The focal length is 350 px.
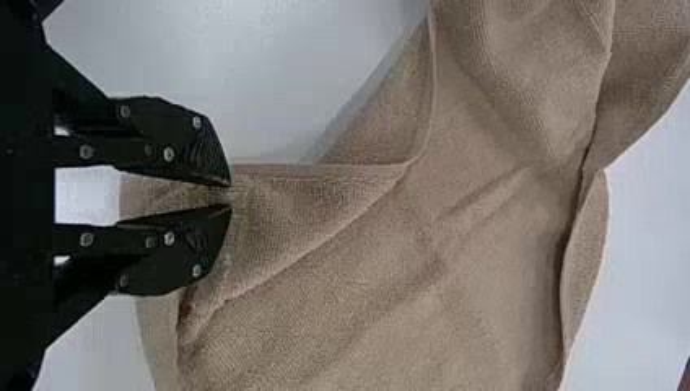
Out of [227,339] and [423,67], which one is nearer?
[227,339]

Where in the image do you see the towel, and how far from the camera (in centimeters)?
(471, 245), 27.5 centimeters

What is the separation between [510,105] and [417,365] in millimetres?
207

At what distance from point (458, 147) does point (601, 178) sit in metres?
0.13

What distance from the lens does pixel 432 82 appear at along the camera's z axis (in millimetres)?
258

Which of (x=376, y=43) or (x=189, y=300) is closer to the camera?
(x=189, y=300)

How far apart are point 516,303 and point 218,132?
0.27m

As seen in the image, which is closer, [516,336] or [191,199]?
[191,199]

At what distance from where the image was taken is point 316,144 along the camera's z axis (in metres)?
0.24

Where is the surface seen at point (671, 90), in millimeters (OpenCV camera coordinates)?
(244, -79, 266)

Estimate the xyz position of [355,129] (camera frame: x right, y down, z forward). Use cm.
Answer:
(0.4, -4.4, 24.2)

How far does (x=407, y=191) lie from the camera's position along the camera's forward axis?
259mm

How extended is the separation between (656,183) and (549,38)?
229 millimetres

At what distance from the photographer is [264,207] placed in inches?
8.15

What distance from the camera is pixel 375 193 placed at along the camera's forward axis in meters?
0.23

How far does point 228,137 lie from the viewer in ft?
0.72

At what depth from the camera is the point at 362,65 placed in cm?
25.0

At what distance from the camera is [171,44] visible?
8.21 inches
